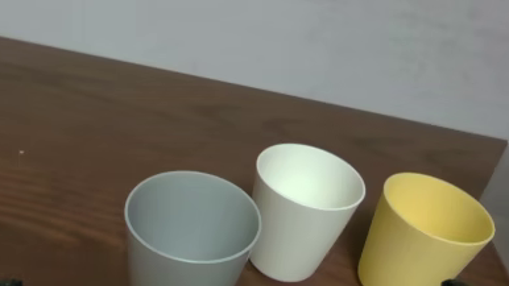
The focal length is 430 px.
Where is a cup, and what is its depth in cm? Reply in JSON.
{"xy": [191, 215], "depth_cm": 28.7}
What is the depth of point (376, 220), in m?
0.309
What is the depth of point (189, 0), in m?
0.557
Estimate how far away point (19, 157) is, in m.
0.386
